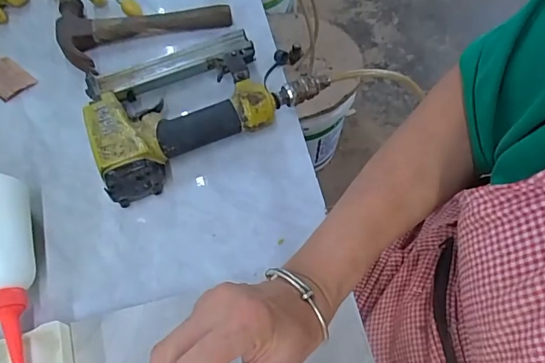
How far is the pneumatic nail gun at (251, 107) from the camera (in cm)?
42.7
